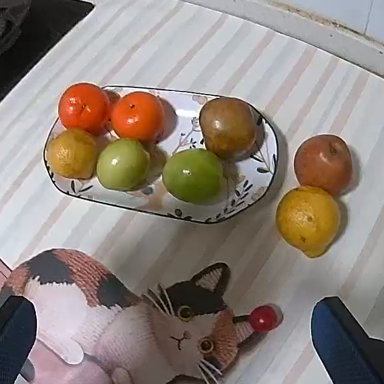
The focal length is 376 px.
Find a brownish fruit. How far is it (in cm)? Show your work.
Location: (228, 127)
Opposite edges: (230, 97), (230, 160)
Span in pixels = 160 − 97 = 63 px
Actual span ≈ 6.4 cm
Distance from the camera = focal length × actual span / span in pixels = 376 × 6.4 / 63 = 38.2 cm
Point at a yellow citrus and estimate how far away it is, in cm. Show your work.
Location: (71, 153)
Opposite edges: (65, 178), (77, 129)
Span in pixels = √((77 − 65)² + (178 − 129)²) = 50 px
Actual span ≈ 5.6 cm
Distance from the camera = focal length × actual span / span in pixels = 376 × 5.6 / 50 = 42.1 cm
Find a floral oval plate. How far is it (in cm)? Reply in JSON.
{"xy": [269, 173], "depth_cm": 37.5}
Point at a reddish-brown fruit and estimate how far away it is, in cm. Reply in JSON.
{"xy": [323, 163], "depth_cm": 33.8}
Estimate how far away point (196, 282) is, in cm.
37.2
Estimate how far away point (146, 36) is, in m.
0.528
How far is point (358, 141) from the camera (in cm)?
39.8
